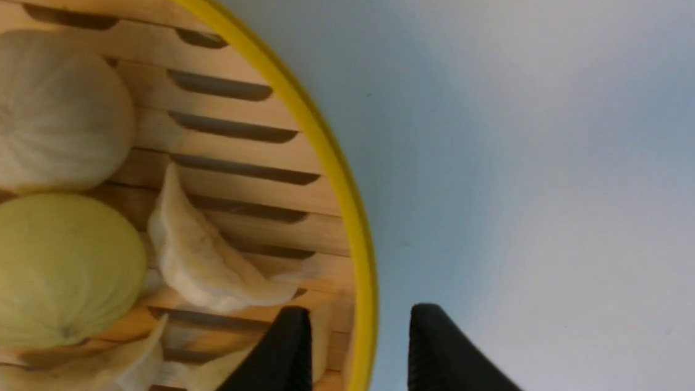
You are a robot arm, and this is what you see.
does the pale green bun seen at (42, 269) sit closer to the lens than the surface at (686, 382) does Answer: Yes.
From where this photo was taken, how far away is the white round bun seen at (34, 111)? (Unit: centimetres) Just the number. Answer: 15.8
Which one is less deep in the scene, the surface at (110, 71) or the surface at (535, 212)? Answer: surface at (110, 71)
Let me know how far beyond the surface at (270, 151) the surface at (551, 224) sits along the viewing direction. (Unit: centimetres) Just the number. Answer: 3.0
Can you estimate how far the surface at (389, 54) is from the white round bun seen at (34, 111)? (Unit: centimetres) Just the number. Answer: 12.2
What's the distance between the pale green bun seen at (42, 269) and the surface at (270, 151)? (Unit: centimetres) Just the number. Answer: 7.9
